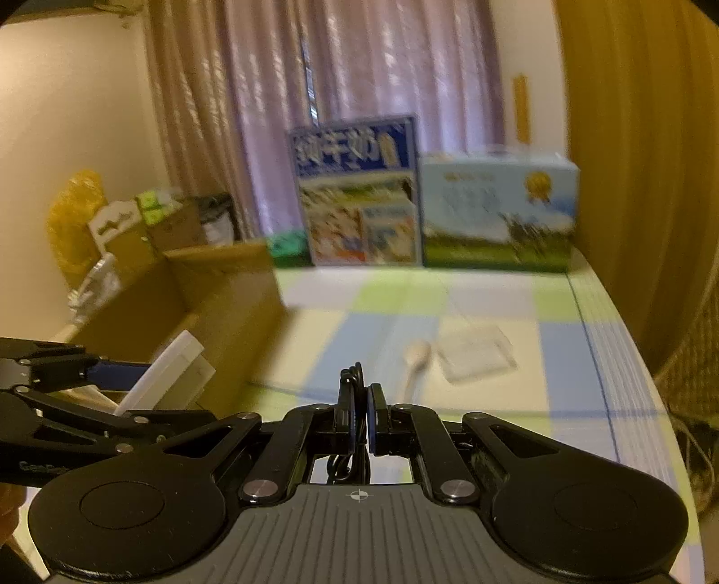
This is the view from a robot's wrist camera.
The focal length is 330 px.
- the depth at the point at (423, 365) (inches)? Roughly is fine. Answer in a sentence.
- The point at (423, 365) lies at roughly 16 in from the camera.
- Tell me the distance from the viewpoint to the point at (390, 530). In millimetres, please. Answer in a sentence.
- The camera is separated from the point at (390, 530) by 46 mm.
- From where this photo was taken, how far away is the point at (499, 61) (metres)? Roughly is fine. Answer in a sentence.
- In this image, the depth of the point at (499, 61) is roughly 0.98 m.
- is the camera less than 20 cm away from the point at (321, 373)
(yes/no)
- no
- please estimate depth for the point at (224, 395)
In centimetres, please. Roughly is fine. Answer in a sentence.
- Looking through the camera, the point at (224, 395) is about 35 cm away.
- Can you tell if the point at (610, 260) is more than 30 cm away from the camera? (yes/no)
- yes
